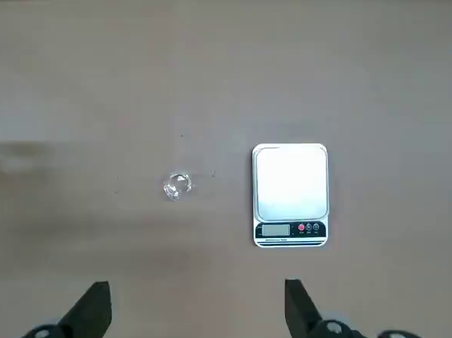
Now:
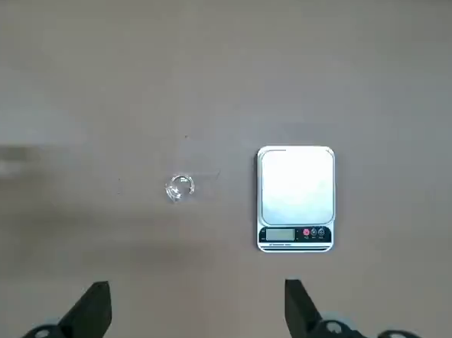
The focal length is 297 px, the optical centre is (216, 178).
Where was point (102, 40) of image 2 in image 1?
[102, 42]
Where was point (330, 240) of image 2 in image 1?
[324, 235]
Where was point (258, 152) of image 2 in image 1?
[253, 150]
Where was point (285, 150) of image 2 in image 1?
[279, 148]
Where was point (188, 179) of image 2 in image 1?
[185, 177]
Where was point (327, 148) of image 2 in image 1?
[321, 145]
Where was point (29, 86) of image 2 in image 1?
[31, 88]
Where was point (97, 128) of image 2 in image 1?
[97, 128]
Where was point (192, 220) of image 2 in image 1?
[189, 217]
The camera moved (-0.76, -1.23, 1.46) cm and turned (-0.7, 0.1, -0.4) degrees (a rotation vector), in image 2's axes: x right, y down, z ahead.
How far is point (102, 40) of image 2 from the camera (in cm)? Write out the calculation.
Match in image 1: (102, 42)
Lens distortion: small
Corrected for the turn = (102, 42) rotated by (0.7, -0.1, 0.4) degrees = (102, 37)
Parallax in y = 37 − 40 = -3 px, too small to triangulate
Depth ≈ 56.9 cm
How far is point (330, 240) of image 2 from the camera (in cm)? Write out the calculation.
Match in image 1: (324, 235)
Lens distortion: small
Corrected for the turn = (324, 235) rotated by (0.7, -0.1, 0.4) degrees = (323, 232)
Parallax in y = 232 − 240 = -8 px, too small to triangulate
Depth ≈ 56.4 cm
